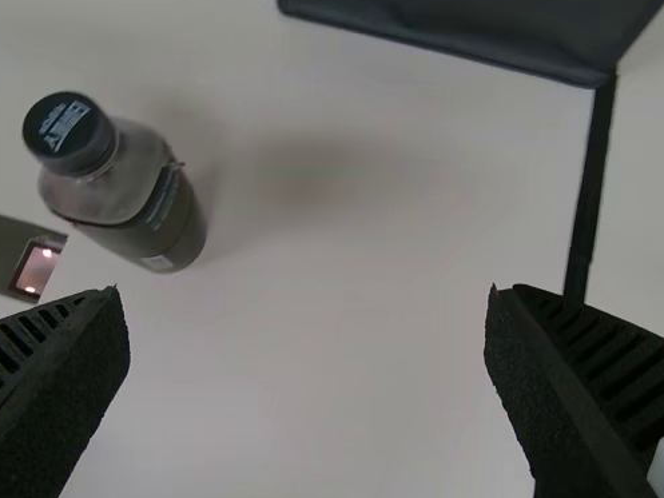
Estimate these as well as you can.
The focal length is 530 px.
Provide the 3D position vector of the bottle in the camera's frame, axes x right, y down, z forward, in meters.
(-0.122, -0.046, 0.275)
